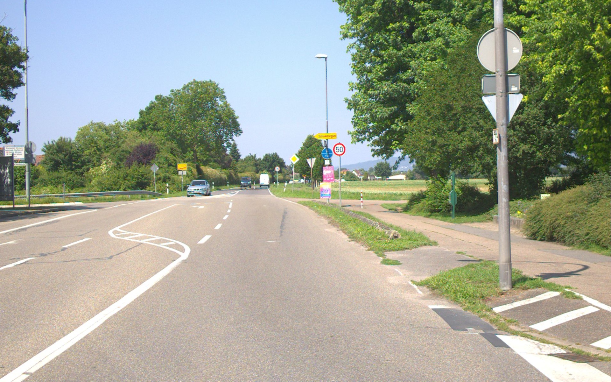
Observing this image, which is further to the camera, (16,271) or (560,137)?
(560,137)

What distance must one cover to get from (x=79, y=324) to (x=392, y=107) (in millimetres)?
41003

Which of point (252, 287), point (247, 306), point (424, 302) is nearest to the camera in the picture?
point (247, 306)

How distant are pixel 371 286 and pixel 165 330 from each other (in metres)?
5.01

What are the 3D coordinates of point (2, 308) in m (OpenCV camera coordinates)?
(-3.50, 1.40, 12.71)

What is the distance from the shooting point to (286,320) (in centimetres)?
1186

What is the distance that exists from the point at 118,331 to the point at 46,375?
7.75 ft

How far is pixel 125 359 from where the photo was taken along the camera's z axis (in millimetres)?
9123

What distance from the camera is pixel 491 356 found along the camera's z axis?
9.57 m

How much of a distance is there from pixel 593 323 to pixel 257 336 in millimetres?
3556

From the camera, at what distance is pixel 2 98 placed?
51217 mm

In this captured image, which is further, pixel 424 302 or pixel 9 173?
pixel 9 173

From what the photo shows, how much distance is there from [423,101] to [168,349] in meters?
42.8

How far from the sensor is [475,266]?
1793 centimetres

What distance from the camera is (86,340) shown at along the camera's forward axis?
10.2 metres

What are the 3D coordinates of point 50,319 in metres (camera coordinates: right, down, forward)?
(-2.71, 1.40, 11.66)

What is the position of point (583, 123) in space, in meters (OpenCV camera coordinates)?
(10.42, -2.37, 40.60)

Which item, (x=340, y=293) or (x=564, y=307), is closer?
(x=564, y=307)

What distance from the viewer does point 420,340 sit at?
414 inches

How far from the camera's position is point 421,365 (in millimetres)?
9043

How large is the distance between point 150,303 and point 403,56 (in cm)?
3899

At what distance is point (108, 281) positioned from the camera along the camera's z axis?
1577cm

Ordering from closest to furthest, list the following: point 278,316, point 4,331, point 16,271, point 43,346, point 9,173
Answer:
point 43,346 → point 4,331 → point 278,316 → point 16,271 → point 9,173
